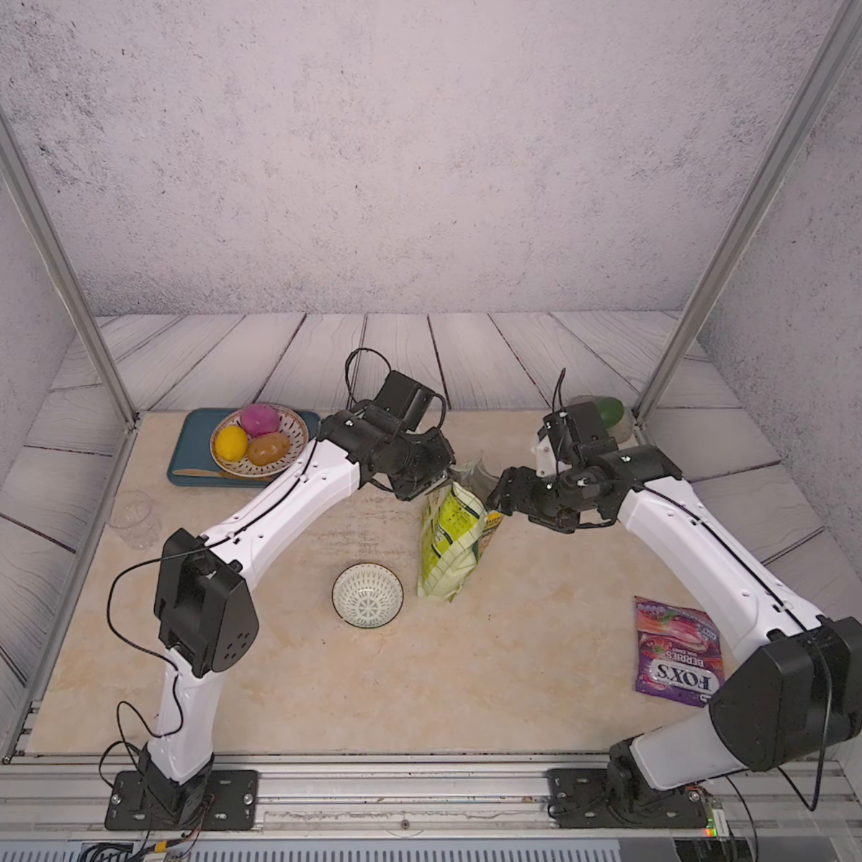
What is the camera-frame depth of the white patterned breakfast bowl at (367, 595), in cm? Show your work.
True size ≈ 11.8 cm
Edge pixels: (342, 620), (392, 570)
Size in the image = √((392 - 342)² + (620 - 570)²) = 71 px
Focal length ≈ 540 px
Depth = focal length × true size / size in the image = 540 × 11.8 / 71 = 89.7 cm
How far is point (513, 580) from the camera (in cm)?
97.1
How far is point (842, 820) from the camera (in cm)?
72.9
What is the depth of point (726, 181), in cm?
89.3
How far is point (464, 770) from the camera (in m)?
0.780
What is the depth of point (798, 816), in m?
0.729
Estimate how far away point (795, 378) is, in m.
0.842
